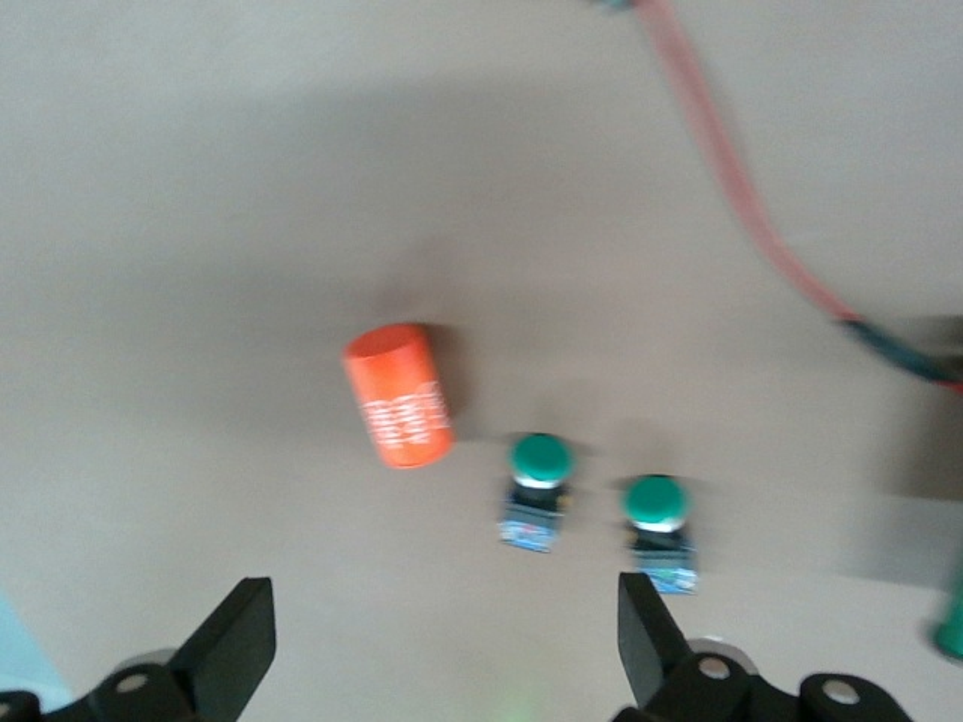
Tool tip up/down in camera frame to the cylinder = up
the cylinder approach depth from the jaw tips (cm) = 18.2
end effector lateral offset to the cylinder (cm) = left: 4.1
